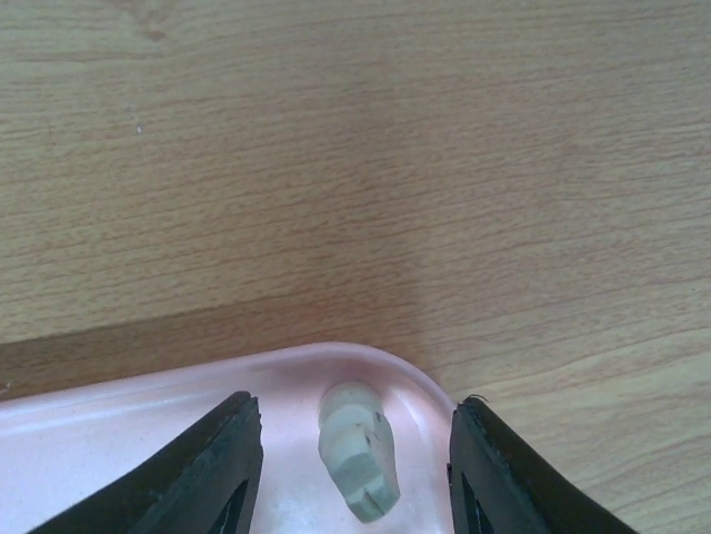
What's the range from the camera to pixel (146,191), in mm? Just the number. 106
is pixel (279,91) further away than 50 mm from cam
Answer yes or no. yes
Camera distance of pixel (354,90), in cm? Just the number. 10.9
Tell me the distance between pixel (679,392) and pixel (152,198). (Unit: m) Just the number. 0.155
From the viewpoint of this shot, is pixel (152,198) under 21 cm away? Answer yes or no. yes
